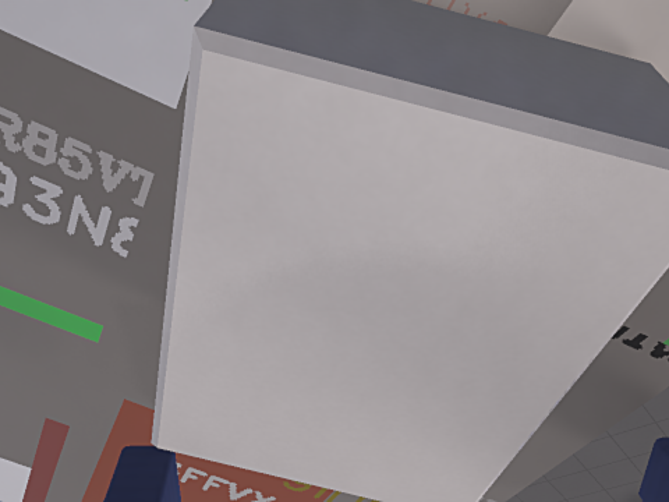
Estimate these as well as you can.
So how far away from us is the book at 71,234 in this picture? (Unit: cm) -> 8.5
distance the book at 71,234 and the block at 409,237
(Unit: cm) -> 5.6
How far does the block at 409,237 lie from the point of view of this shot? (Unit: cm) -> 5.1
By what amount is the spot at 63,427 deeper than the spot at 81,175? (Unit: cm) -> 3.8
